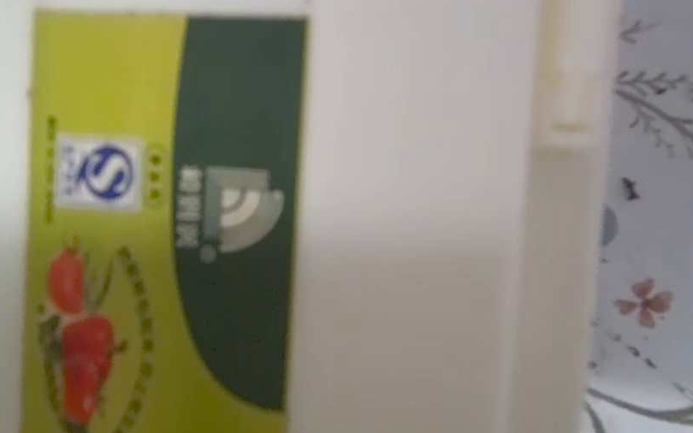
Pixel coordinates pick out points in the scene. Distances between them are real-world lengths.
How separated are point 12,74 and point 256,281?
0.034 meters

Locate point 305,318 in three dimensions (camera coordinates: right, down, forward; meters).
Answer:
(-0.005, 0.011, 0.066)

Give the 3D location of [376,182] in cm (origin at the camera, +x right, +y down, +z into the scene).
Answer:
(0.3, -0.3, 6.5)

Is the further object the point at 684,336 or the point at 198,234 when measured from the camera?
the point at 684,336

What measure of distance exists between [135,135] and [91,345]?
2.3 centimetres

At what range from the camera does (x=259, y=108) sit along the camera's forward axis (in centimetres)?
6.1

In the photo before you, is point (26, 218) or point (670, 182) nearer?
point (26, 218)

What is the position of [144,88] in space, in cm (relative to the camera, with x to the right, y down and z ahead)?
(-2.2, -1.3, 5.8)

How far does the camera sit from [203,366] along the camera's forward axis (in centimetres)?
6.4

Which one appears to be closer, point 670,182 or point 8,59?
point 8,59

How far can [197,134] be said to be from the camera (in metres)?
0.060

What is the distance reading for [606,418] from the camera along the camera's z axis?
0.157 metres

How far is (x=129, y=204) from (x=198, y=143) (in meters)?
0.010

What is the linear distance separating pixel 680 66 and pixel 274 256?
0.419 ft

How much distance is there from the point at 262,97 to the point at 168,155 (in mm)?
12

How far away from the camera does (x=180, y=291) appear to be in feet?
0.206

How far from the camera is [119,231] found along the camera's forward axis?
6.0 centimetres

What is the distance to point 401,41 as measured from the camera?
63 millimetres

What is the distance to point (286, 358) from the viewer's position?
0.218 feet

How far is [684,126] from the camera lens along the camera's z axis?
15.5 centimetres
